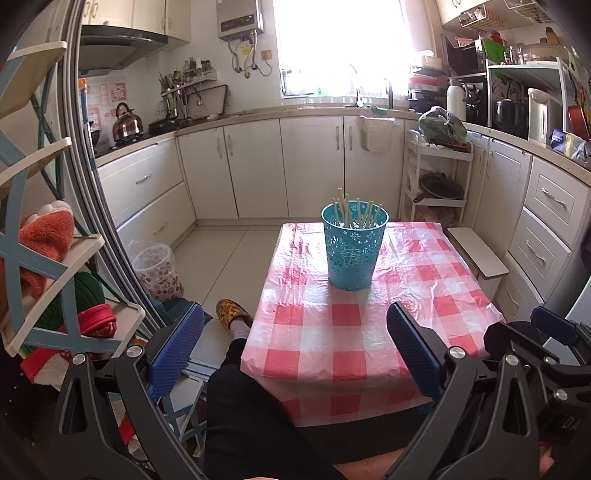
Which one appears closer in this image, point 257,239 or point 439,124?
point 439,124

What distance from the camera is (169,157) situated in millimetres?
1302

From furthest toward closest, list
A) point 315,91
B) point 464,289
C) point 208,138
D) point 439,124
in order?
1. point 315,91
2. point 208,138
3. point 439,124
4. point 464,289

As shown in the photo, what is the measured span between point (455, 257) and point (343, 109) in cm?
101.5

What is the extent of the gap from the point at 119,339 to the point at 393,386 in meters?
0.48

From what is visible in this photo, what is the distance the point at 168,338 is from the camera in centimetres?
8.0

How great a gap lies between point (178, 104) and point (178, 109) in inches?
1.78

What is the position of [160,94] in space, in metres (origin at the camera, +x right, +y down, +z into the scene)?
(-1.202, -1.308, 1.470)

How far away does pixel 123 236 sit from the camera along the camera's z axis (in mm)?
957

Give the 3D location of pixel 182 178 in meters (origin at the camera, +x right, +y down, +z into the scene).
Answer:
(-0.816, -0.452, 1.487)

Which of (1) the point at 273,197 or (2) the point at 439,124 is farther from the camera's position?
(1) the point at 273,197

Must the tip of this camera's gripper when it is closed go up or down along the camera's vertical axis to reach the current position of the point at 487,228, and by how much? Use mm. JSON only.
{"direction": "up", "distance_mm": 95}

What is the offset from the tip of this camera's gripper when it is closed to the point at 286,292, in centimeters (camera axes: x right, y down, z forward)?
(-1.5, 7.8, 35.5)

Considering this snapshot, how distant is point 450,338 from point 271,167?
4.329 feet

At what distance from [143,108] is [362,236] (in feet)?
7.04

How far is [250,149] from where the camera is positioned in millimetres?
1336

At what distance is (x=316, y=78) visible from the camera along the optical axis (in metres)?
1.50

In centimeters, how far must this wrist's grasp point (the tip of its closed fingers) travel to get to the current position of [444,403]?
10.0

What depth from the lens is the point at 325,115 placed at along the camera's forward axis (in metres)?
1.16

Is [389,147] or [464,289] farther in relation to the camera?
[389,147]

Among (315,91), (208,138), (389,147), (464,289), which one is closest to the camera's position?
(464,289)

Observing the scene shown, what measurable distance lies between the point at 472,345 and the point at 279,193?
1357 millimetres

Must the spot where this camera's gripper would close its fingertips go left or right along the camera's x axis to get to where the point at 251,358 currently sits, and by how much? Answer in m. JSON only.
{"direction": "left", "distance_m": 0.071}

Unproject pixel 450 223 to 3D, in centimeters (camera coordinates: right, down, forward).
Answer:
(94.7, -9.8, 114.2)

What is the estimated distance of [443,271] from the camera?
0.48 meters

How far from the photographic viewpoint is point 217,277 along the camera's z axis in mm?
1220

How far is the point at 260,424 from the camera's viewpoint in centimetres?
27.2
